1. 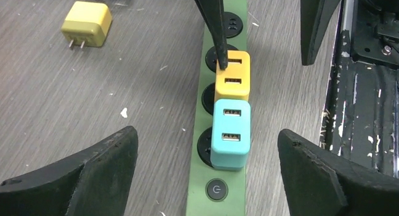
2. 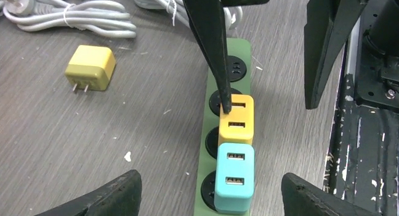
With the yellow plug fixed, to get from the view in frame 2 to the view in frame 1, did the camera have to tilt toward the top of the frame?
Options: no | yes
no

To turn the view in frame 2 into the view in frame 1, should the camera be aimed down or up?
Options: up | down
down

